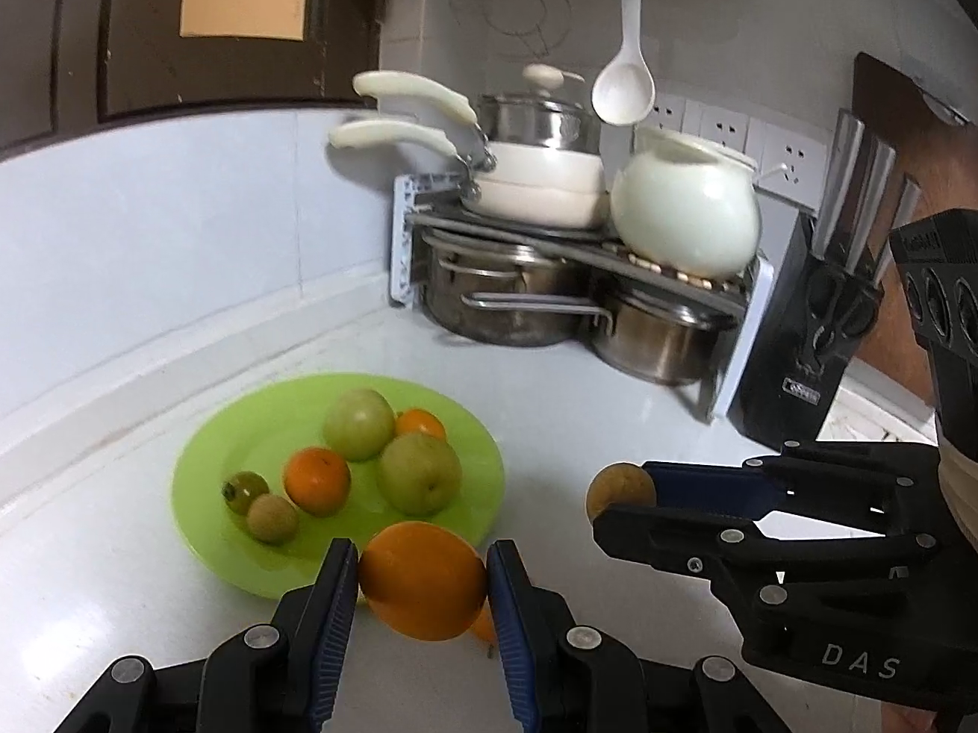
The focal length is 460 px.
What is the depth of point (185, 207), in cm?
31.0
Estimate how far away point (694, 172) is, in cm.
28.7
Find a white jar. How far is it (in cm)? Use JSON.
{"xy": [681, 199], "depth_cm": 30.4}
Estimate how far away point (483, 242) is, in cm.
41.9
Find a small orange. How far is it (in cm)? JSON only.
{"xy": [316, 479], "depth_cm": 25.8}
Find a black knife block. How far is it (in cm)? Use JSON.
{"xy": [782, 401], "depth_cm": 33.9}
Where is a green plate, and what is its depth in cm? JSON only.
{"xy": [275, 422], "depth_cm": 34.1}
